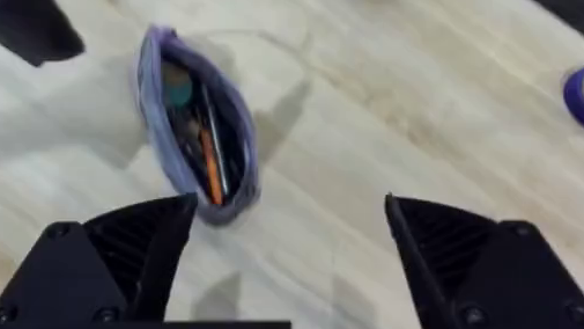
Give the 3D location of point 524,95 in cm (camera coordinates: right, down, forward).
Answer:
(32.4, -9.6, 59.5)

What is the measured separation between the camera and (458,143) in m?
0.557

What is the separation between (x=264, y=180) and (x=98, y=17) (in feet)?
0.944

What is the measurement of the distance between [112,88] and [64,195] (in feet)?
0.443

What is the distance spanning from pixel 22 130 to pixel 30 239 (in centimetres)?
12.3

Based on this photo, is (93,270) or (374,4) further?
(374,4)

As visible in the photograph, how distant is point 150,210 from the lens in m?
0.163

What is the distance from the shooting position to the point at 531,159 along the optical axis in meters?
0.568

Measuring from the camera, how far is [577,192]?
56.5 cm

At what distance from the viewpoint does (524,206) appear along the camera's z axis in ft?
1.795

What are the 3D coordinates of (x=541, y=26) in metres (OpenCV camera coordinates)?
(0.371, -0.206, 0.634)

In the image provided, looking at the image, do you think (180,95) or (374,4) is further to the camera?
(374,4)

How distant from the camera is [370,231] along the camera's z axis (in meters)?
0.505

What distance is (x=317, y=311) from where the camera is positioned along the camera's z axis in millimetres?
469

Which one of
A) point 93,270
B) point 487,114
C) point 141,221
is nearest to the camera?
point 93,270

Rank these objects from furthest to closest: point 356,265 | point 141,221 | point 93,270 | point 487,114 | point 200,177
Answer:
point 487,114, point 356,265, point 200,177, point 141,221, point 93,270

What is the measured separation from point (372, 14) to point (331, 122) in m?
0.176

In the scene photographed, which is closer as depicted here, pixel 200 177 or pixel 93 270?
pixel 93 270

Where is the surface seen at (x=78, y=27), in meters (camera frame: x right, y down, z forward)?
(-0.261, -0.167, 0.512)

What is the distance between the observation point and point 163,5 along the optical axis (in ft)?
1.769

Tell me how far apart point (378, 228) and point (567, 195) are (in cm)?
26.7

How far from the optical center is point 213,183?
1.476 ft

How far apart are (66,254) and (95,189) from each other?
36.8 cm
